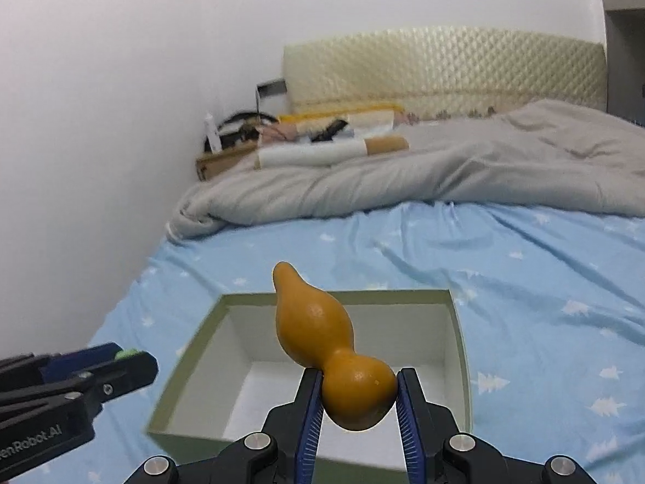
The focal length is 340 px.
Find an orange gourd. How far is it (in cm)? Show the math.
Location: (315, 330)
Endpoints: (300, 364), (351, 324)
Apparent span = sqrt((351 - 300)^2 + (364 - 324)^2) = 65 px
Real span: about 2.5 cm
Depth = focal length * real span / apparent span = 340 * 2.5 / 65 = 13.1 cm
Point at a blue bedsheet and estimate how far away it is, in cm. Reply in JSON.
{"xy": [638, 349], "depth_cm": 31.0}
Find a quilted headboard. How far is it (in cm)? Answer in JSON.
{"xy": [434, 72], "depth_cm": 136.2}
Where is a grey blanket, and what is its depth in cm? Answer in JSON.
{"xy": [555, 153], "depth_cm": 79.4}
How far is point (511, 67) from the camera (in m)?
1.26
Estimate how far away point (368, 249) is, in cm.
57.3
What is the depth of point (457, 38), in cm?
123.8
